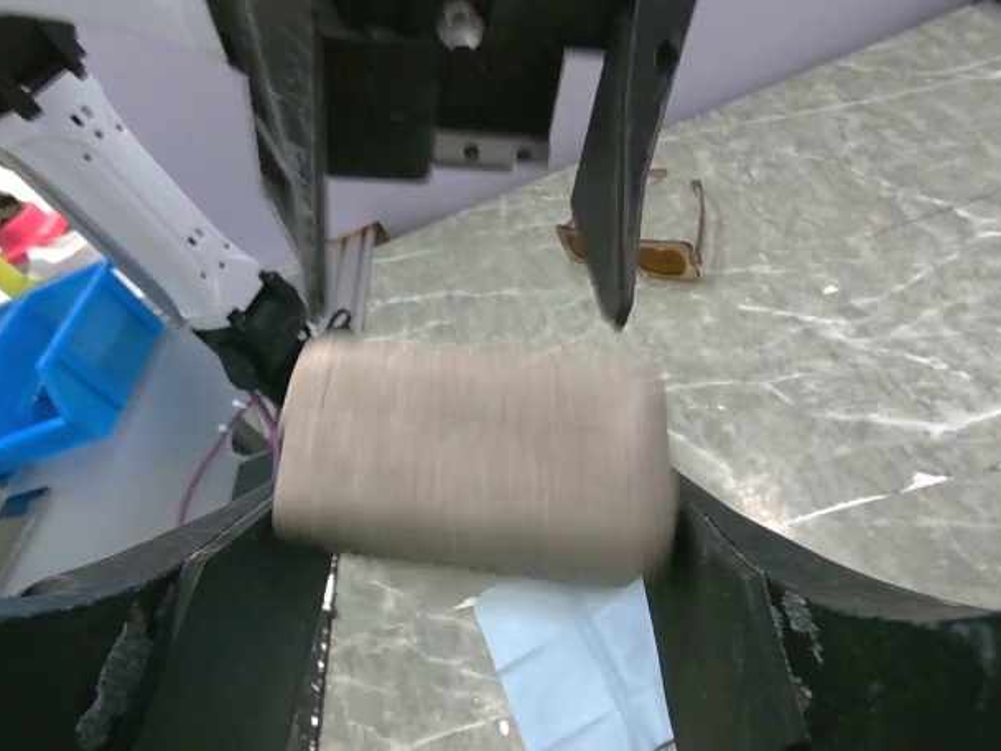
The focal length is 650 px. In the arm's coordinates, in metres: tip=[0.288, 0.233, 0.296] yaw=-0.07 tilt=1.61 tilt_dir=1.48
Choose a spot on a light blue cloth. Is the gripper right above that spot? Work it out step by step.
Light blue cloth: pixel (573, 651)
Going straight down, the gripper lands at: (484, 471)
Offset right in the picture ≈ -0.059 m (measured parallel to the ground, though from here the point appears right of the landing spot)
Offset up in the picture ≈ 0.067 m (measured parallel to the ground, though from here the point appears below the landing spot)
Picture right, in the arm's axes = (cos(yaw), sin(yaw)) = (cos(-0.07), sin(-0.07)) = (0.998, -0.070)
Picture up, in the arm's axes = (-sin(yaw), cos(yaw)) = (0.070, 0.998)
Move = offset right * picture right + offset up * picture up = -0.059 * (0.998, -0.070) + 0.067 * (0.070, 0.998) = (-0.054, 0.071) m
New position = tip + move = (0.288, 0.233) + (-0.054, 0.071) = (0.234, 0.304) m
Length of the move = sqrt((-0.054)^2 + 0.071^2) = 0.089 m
Lined up (within 0.02 m)? 0.089 >= 0.02, so no
